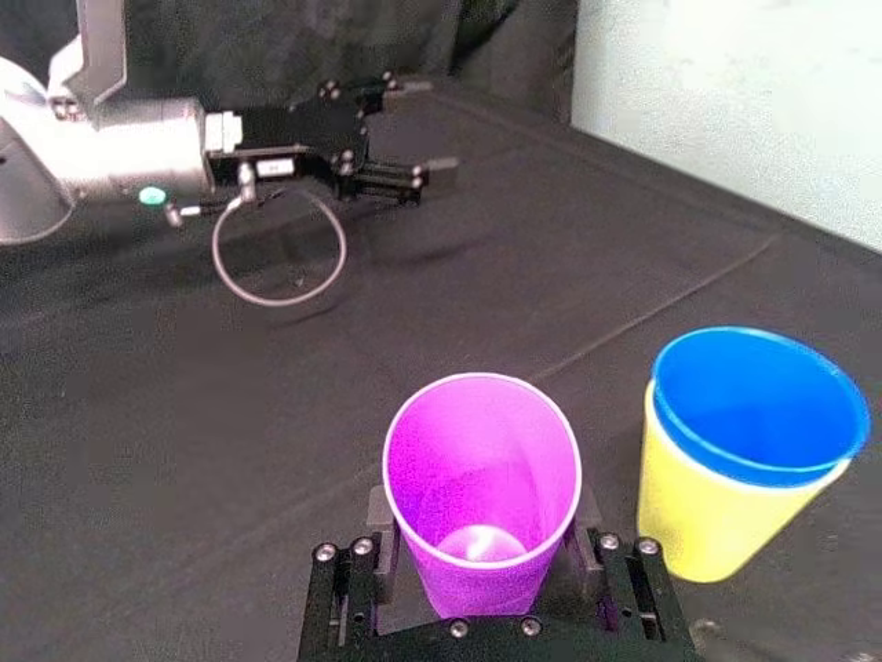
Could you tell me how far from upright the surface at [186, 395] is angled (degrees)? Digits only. 90
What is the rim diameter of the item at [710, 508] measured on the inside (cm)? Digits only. 5.8
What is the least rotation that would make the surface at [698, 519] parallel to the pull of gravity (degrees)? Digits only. 8
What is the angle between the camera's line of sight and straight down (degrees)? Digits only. 49
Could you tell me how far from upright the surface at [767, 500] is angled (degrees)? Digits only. 6
